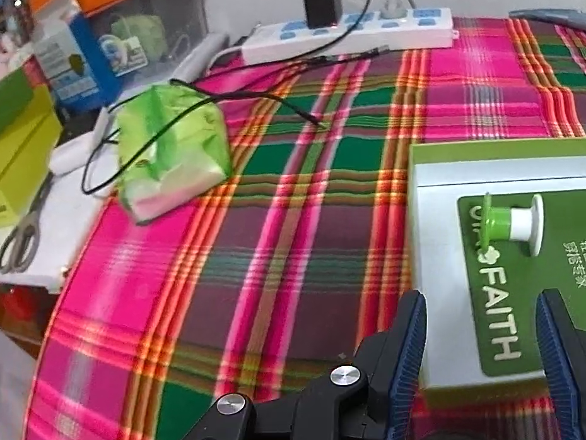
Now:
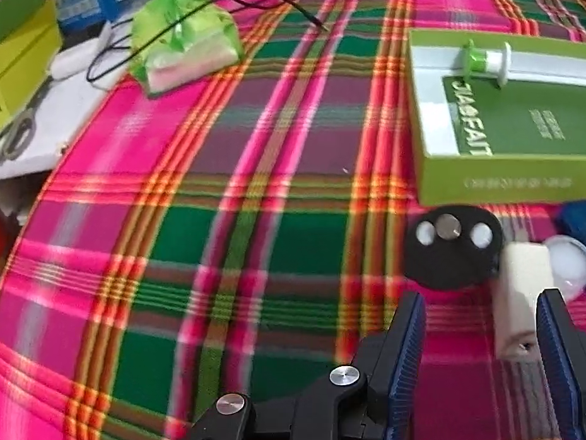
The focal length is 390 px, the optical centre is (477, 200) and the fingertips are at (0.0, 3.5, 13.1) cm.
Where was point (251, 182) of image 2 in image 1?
[243, 364]
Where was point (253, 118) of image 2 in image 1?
[241, 269]
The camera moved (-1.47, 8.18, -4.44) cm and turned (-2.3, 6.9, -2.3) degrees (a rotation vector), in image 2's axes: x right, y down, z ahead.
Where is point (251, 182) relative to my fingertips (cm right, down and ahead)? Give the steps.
Match in image 1: (243, 364)
Lens distortion: too large to triangulate
Depth by eye ≈ 19.0 cm
Right of the camera ≈ -12.5 cm
Down from the camera ≈ -1.0 cm
Offset = (right, down, depth) − fingertips = (-12.5, -1.0, 19.0) − (0.0, 3.5, 13.1) = (-12.5, -4.5, 5.9) cm
Between the fingers? no
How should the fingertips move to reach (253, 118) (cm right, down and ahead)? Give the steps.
Match in image 1: (241, 269)
Lens distortion: too large to triangulate
Depth by eye ≈ 22.5 cm
Right of the camera ≈ -15.0 cm
Down from the camera ≈ -5.5 cm
Offset = (right, down, depth) − fingertips = (-15.0, -5.5, 22.5) − (0.0, 3.5, 13.1) = (-15.0, -9.0, 9.4) cm
Between the fingers? no
